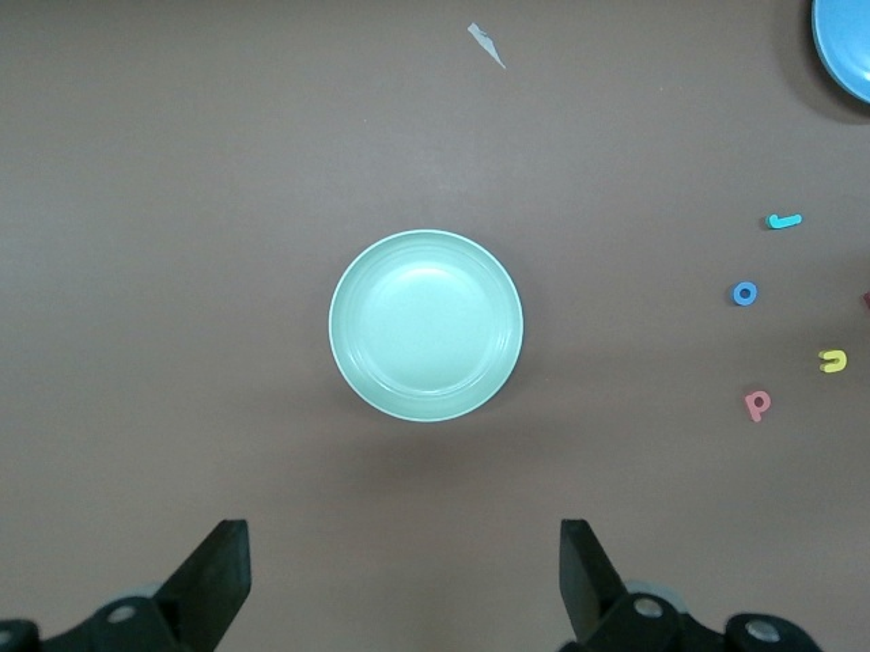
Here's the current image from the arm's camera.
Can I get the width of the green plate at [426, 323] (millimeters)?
197 millimeters
